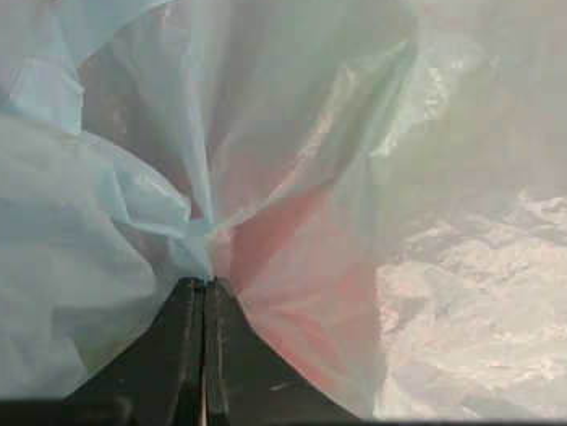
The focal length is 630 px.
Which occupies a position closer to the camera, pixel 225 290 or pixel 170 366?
pixel 170 366

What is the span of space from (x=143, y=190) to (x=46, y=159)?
0.071 feet

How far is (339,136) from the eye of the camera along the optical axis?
157 mm

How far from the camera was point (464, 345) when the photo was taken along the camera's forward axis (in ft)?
0.560

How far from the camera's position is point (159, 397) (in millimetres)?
81

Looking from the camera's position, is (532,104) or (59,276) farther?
(532,104)

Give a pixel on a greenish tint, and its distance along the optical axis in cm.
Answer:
(396,88), 16.3 cm

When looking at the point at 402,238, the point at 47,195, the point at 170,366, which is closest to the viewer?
the point at 170,366

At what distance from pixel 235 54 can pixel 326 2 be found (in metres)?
0.028

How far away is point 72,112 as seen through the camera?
0.442 ft

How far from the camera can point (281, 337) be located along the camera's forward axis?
0.481 feet

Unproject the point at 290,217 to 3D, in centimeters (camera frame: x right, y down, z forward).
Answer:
(0.1, 0.1, 15.3)

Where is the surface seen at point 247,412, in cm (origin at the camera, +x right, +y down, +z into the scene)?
(-0.5, 2.4, 7.7)

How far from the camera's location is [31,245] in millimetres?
130

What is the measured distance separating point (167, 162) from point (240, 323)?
1.81 inches

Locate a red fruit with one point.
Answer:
[298,298]

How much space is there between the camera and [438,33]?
171 mm

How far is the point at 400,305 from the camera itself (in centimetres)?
16.0

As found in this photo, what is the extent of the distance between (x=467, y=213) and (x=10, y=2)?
0.403ft
